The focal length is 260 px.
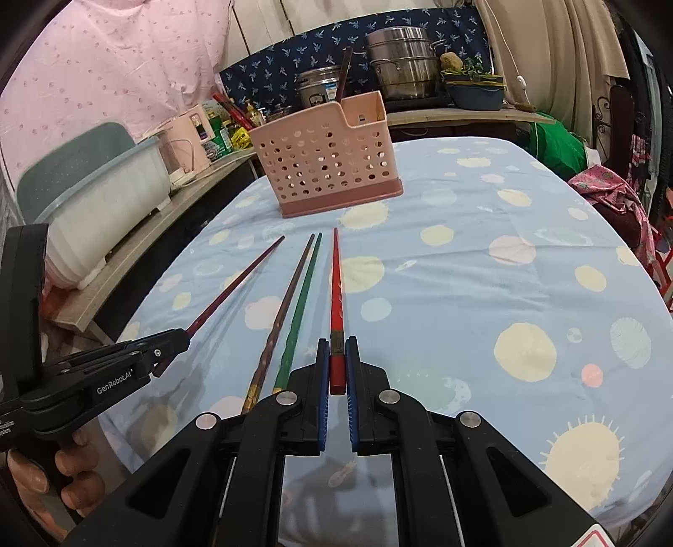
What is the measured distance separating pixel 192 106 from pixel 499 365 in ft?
4.975

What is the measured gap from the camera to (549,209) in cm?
22.8

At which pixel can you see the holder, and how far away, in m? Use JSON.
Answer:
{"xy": [328, 156], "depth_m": 0.310}

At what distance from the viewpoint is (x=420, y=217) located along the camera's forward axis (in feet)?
0.927

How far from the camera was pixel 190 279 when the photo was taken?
339mm

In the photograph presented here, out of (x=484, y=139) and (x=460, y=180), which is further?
(x=484, y=139)

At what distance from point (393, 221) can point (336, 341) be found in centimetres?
19.9

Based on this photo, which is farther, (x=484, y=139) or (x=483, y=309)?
(x=484, y=139)

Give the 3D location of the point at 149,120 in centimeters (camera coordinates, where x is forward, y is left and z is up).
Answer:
(66.6, 73.9, 63.5)

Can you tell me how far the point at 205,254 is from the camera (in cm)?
38.5

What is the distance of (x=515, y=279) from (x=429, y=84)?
38.62 inches

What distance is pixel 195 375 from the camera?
0.204 m

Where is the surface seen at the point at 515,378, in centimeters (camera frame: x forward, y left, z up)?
(12.7, -11.0, -5.9)

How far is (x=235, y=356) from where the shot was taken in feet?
0.685

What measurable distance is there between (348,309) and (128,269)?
15.62 inches

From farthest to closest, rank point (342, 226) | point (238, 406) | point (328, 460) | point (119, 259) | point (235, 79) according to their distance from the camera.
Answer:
point (235, 79), point (119, 259), point (342, 226), point (238, 406), point (328, 460)

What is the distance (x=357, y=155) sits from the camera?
307mm

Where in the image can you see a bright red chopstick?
[335, 290]

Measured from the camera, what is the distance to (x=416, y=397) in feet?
0.469
